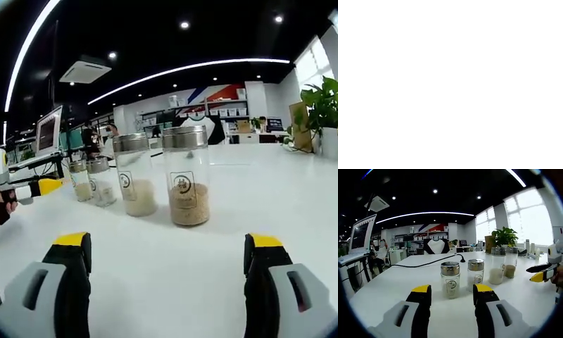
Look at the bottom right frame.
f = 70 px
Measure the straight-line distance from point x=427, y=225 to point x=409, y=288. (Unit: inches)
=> 215.9 in
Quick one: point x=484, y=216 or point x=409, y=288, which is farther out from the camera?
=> point x=484, y=216
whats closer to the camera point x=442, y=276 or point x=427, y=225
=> point x=442, y=276
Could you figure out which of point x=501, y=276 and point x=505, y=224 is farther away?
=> point x=505, y=224
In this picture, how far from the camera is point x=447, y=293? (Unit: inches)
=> 6.1 in
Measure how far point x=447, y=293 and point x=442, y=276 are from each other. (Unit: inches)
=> 1.8 in
